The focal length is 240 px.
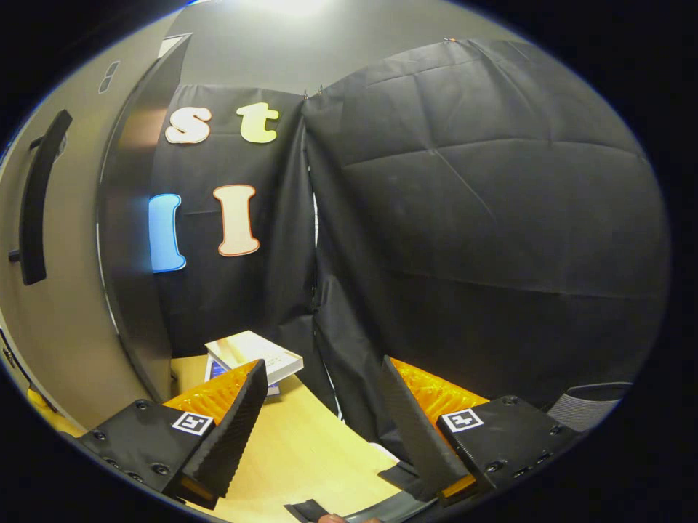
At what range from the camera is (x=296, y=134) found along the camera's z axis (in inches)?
34.20

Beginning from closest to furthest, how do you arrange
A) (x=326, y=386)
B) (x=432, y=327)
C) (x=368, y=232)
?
(x=432, y=327)
(x=368, y=232)
(x=326, y=386)

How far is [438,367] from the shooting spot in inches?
21.72

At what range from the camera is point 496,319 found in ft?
1.433

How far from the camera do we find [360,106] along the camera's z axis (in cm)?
62.5

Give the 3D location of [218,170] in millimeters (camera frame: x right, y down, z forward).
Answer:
(-449, -374, 665)

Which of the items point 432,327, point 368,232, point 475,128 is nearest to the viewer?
point 475,128

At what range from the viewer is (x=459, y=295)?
501 mm

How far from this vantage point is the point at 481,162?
16.36 inches

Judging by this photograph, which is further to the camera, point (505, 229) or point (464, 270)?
point (464, 270)

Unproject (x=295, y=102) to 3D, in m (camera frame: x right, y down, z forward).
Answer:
(-0.227, -0.886, 0.849)

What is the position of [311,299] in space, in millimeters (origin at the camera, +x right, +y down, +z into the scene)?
(-145, 169, 884)

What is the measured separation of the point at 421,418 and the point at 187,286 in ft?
2.511

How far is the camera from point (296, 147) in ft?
2.852

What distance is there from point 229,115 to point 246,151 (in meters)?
0.221

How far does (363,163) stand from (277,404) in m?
0.792

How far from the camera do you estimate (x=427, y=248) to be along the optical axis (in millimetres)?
547

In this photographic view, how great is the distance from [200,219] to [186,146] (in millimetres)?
321

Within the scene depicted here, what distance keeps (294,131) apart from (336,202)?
47.7 centimetres

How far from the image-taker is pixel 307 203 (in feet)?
2.855

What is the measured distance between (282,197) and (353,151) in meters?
0.355

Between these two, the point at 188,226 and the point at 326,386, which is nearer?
the point at 188,226

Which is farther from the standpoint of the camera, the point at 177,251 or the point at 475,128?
the point at 177,251
